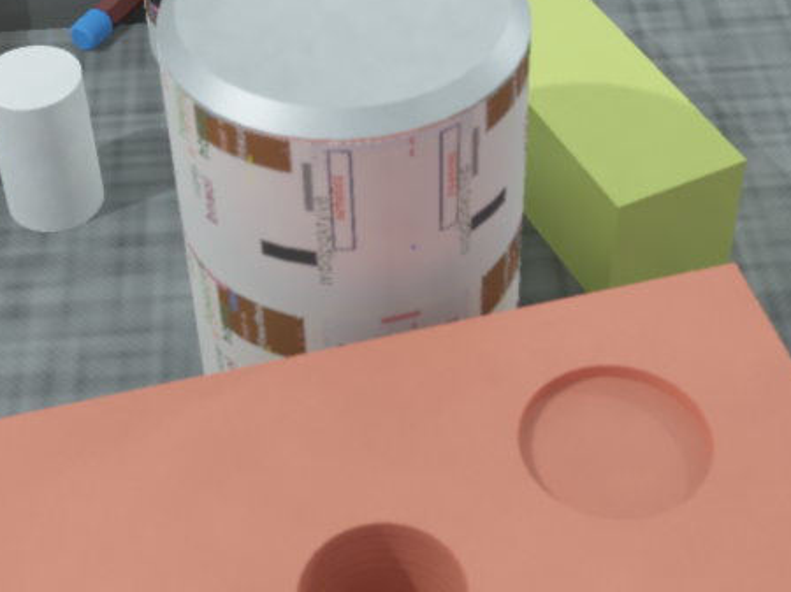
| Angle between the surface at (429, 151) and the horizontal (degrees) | 90 |
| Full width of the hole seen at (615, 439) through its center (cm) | 3.5 |
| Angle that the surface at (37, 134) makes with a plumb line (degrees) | 0 |
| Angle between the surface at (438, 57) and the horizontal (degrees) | 0 |
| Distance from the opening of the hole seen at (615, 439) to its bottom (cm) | 0.3 |
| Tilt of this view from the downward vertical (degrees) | 43 |
